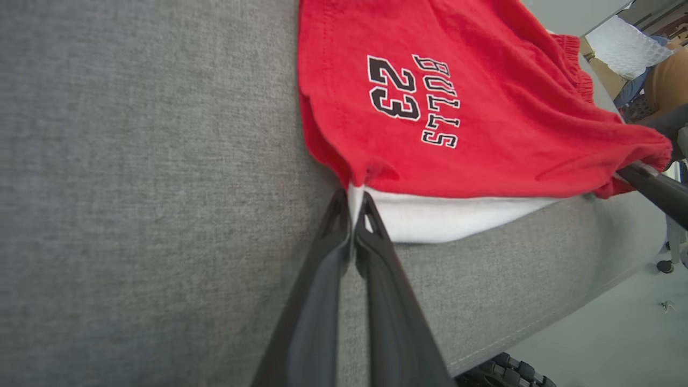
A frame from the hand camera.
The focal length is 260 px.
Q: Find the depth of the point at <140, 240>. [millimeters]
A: That's 75 millimeters.
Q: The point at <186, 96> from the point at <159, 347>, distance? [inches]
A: Roughly 3.1 inches in a straight line.
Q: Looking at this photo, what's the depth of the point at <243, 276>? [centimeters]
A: About 8.6 centimeters from the camera.
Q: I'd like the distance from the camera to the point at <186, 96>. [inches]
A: I'd say 3.5 inches.
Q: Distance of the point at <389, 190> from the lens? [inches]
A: The point at <389, 190> sits about 4.8 inches away.
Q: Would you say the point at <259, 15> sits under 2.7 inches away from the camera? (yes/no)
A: no
